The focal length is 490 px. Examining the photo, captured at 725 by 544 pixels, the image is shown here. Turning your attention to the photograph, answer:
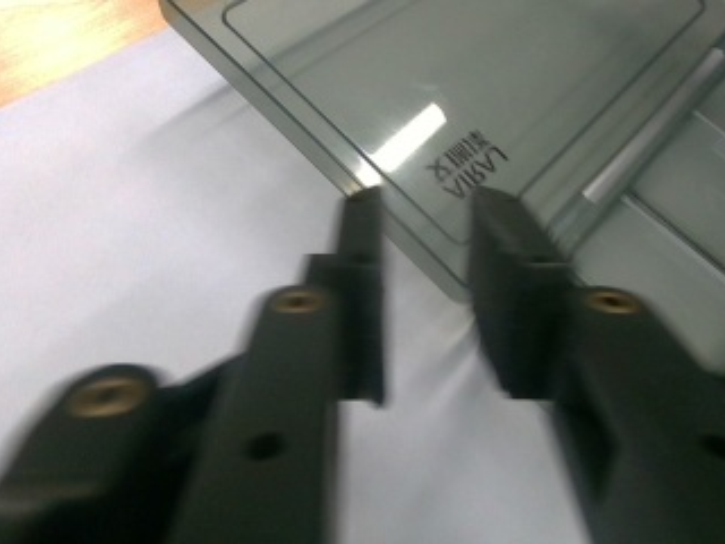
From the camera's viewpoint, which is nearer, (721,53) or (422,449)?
(422,449)

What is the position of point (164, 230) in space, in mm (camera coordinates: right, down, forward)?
(-65, -14, 166)

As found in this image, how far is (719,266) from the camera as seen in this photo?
174mm

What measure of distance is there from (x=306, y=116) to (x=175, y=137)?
0.05m

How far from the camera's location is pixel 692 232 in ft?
0.58

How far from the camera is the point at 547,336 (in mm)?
80

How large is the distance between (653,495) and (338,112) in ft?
0.52

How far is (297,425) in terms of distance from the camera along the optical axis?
0.06 meters

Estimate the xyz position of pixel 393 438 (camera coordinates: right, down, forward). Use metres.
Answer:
(0.009, 0.049, 0.144)

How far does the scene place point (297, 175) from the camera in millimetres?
179

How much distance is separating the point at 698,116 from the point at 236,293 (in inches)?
6.29

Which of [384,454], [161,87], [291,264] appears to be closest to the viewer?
[384,454]

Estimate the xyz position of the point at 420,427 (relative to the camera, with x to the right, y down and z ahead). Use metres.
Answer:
(0.017, 0.046, 0.146)

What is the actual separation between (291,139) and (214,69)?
0.152 ft

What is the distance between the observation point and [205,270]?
161 millimetres

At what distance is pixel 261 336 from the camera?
0.236 ft

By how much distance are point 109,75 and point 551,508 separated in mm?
213

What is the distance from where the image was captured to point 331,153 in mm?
174

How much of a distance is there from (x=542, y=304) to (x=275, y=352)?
0.145 ft

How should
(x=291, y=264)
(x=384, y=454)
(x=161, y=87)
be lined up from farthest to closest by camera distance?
(x=161, y=87)
(x=291, y=264)
(x=384, y=454)

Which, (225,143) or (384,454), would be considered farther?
(225,143)

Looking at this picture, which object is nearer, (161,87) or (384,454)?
(384,454)

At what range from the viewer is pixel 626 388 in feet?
0.19
